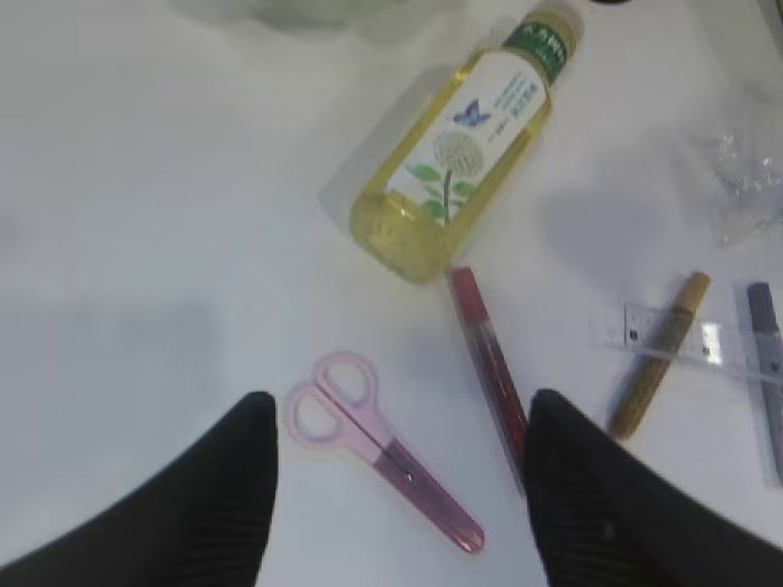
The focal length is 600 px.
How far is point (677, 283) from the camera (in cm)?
40.0
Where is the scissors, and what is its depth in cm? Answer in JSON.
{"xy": [362, 431], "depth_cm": 31.6}
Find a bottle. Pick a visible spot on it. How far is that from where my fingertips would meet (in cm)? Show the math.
Where the fingertips would meet: pixel (403, 432), depth: about 12.0 cm
Bottle: pixel (414, 213), depth: about 29.9 cm
Ahead = object depth - fingertip depth = 29.9 - 12.0 = 17.9 cm
Right of the fingertips: about 0.9 cm
Down from the fingertips: about -6.2 cm
Total distance = sqrt(ahead^2 + right^2 + down^2) = sqrt(17.9^2 + 0.9^2 + (-6.2)^2) = 19.0 cm
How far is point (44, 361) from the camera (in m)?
0.292
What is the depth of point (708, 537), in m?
0.071
